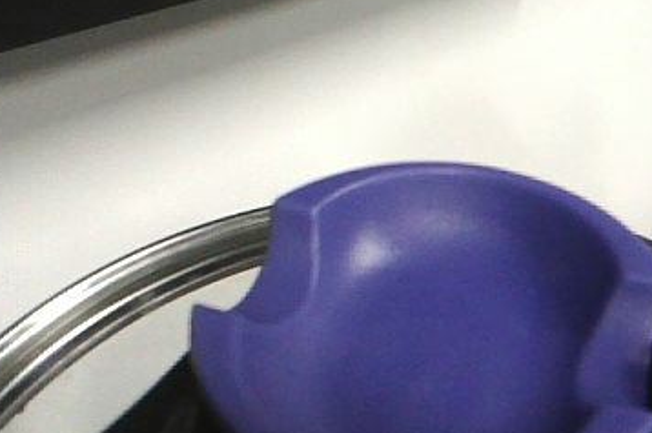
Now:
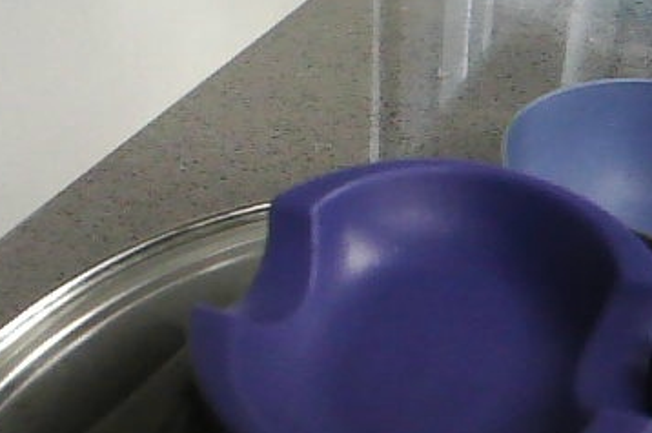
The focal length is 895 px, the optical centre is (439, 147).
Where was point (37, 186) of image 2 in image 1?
hidden
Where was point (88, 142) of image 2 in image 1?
hidden
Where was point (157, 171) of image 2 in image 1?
hidden
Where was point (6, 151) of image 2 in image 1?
hidden
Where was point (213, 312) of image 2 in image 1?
on the gripper
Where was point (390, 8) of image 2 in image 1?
out of view
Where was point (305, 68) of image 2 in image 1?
out of view
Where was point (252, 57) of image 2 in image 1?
out of view
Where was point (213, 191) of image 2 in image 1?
out of view
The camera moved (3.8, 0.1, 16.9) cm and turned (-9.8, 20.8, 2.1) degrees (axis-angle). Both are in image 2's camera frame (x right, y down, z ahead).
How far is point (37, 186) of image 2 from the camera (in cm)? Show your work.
Same point in image 1: hidden, so can't triangulate
Depth by eye ≈ 42.0 cm
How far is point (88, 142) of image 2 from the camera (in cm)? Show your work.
Same point in image 1: hidden, so can't triangulate
Depth by eye ≈ 45.0 cm
